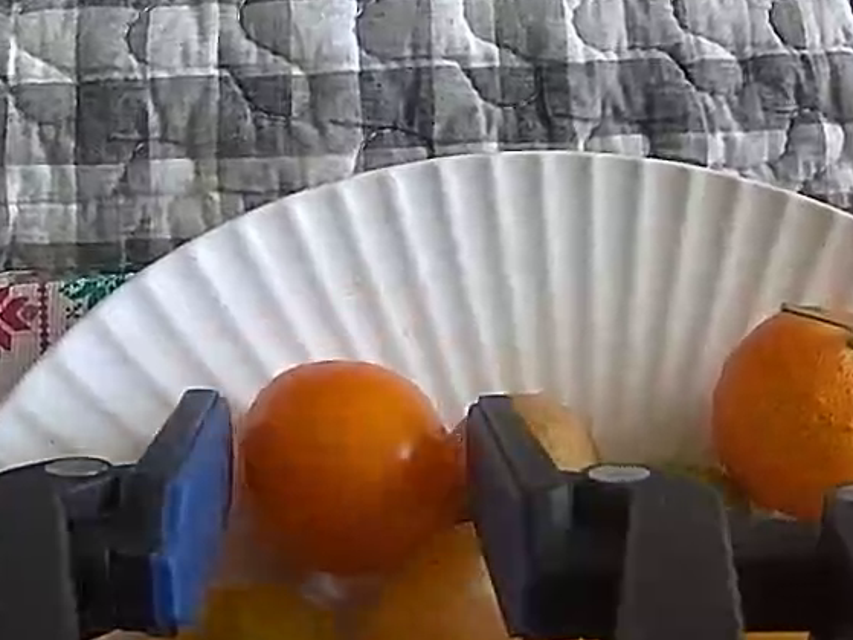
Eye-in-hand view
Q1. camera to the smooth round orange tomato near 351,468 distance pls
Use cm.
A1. ~15.3 cm.

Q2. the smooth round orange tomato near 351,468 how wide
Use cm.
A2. ~3.1 cm.

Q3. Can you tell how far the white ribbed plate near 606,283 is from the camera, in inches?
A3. ~8.2 in.

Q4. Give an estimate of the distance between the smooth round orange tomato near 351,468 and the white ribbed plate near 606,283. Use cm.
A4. ~7.5 cm.

